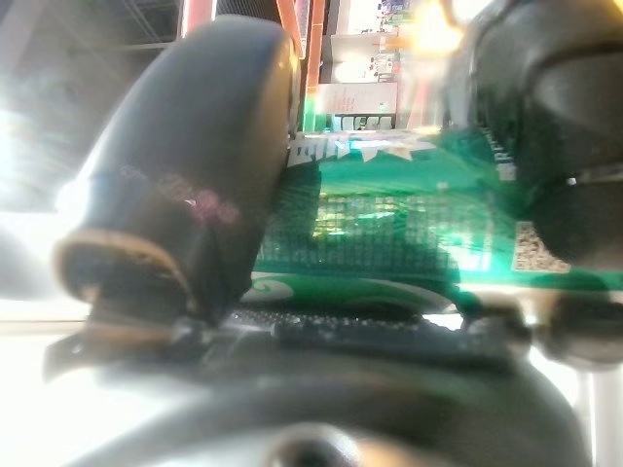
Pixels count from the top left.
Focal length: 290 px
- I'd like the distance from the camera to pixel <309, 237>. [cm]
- 7.2 cm
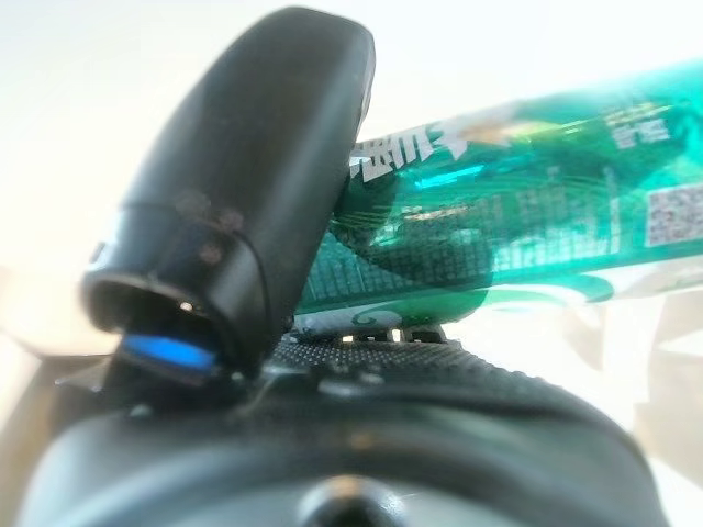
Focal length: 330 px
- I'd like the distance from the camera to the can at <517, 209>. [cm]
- 7.4 cm
